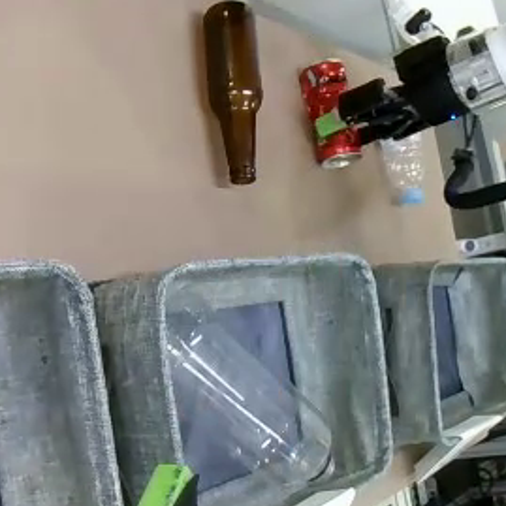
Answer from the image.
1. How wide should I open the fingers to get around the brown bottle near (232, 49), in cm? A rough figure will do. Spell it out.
five centimetres
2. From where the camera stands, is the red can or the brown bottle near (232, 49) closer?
the brown bottle
